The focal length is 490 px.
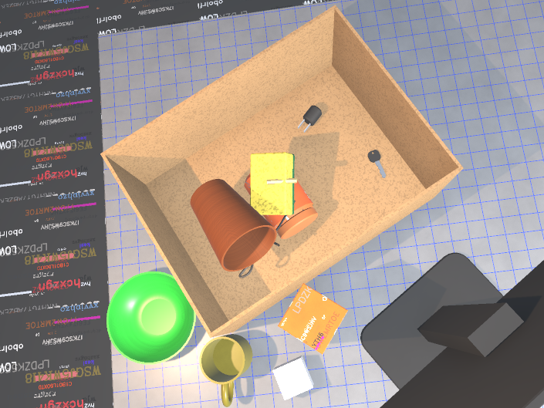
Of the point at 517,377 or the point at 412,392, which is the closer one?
the point at 517,377

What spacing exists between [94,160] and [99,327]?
1.908 ft

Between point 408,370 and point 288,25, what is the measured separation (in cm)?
63.1

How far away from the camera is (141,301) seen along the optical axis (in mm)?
817

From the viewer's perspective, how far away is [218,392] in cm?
77.9

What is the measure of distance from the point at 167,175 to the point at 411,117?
42.3 centimetres

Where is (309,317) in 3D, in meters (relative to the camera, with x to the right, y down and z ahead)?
(0.047, 0.140, 0.604)

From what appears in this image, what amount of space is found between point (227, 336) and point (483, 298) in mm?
402

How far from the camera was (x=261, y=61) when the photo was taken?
72.7cm

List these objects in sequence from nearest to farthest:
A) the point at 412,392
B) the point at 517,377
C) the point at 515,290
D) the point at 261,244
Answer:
the point at 517,377, the point at 412,392, the point at 515,290, the point at 261,244

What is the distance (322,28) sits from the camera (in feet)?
2.45

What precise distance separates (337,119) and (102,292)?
1154 millimetres

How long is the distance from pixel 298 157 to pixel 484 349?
0.45 metres

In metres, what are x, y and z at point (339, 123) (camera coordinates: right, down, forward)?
(0.118, -0.139, 0.853)

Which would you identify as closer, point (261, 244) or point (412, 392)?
point (412, 392)

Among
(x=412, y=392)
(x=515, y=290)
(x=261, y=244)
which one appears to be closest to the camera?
(x=412, y=392)

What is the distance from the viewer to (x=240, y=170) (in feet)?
2.79

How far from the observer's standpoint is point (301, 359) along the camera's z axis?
2.406 ft

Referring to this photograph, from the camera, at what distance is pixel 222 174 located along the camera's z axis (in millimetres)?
853

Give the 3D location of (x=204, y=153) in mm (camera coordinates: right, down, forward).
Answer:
(-119, -89, 865)

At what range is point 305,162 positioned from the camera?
84.4 centimetres

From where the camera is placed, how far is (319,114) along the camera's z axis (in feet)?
2.76
